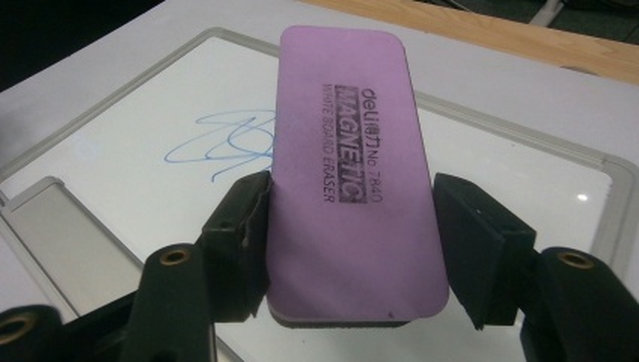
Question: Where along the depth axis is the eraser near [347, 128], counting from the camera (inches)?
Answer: Somewhere near 4.2 inches.

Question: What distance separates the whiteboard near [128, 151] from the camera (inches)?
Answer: It's about 11.9 inches away.

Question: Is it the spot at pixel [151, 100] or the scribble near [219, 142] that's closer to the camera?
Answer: I'd say the scribble near [219, 142].

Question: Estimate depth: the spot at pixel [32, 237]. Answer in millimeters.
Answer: Maybe 248 millimeters.

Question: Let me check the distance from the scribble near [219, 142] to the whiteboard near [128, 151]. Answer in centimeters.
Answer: They're about 8.8 centimeters apart.

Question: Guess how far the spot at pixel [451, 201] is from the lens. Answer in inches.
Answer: It's about 3.3 inches away.

